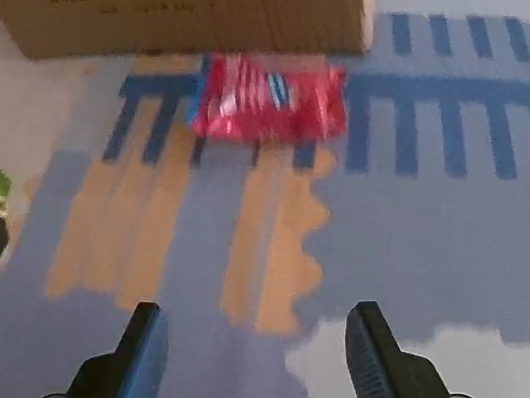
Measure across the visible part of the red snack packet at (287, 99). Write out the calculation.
Physical span ≈ 6.5 cm
Edges: (197, 95), (343, 103)
Span in the image = sqrt((343 - 197)^2 + (103 - 95)^2) = 146 px
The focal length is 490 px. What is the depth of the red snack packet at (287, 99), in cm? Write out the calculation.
Depth = focal length * physical span / span in the image = 490 * 6.5 / 146 = 21.8 cm
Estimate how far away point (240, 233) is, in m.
0.207
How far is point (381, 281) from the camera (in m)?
0.184
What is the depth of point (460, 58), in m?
0.243
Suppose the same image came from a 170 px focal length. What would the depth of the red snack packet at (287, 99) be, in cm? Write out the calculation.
Depth = focal length * physical span / span in the image = 170 * 6.5 / 146 = 7.6 cm
